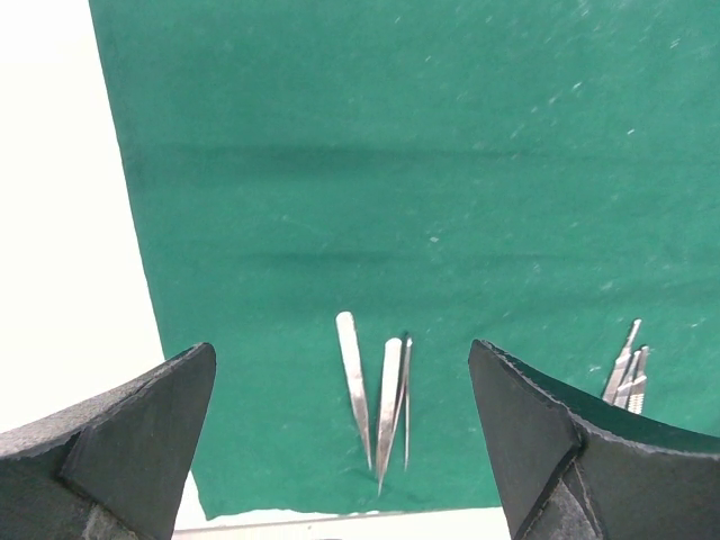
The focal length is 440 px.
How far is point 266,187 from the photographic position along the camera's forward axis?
0.228 m

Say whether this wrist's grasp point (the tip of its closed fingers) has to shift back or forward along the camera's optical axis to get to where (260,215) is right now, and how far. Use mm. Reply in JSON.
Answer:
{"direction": "forward", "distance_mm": 87}

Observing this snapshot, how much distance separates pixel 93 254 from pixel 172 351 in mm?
74

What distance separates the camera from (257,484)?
0.337 meters

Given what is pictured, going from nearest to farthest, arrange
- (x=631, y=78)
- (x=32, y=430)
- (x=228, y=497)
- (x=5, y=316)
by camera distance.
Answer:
(x=32, y=430), (x=631, y=78), (x=5, y=316), (x=228, y=497)

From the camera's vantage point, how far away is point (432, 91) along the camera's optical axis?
0.213 metres

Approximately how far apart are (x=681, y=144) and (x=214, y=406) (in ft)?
1.062

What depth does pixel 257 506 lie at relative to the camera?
1.150 feet

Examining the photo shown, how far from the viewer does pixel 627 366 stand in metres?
0.310

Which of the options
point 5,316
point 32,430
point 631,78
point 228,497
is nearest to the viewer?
point 32,430

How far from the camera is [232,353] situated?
0.277 m

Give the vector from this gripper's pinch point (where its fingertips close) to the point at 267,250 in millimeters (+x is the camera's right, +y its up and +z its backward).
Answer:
(-48, 37, -97)

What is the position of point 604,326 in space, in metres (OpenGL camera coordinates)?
(0.158, -0.035, -0.291)

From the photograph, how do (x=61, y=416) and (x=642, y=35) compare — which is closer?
(x=61, y=416)

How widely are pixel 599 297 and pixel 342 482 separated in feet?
0.763

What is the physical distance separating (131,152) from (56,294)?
10.2cm

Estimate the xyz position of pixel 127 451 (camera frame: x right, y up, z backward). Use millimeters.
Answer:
(-51, -38, -92)

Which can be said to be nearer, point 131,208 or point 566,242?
point 131,208

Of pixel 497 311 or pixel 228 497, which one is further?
pixel 228 497

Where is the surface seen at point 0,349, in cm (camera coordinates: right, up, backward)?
(-22.5, -4.6, -26.6)

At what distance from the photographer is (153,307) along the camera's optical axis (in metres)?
0.256

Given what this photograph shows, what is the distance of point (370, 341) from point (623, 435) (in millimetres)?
215

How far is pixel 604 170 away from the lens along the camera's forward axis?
0.782 feet

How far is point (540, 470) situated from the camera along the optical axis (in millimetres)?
91

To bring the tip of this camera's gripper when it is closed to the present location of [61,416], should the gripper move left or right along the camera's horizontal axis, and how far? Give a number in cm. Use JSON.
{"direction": "left", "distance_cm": 5.3}

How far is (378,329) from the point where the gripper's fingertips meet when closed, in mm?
130

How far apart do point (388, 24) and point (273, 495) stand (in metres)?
0.335
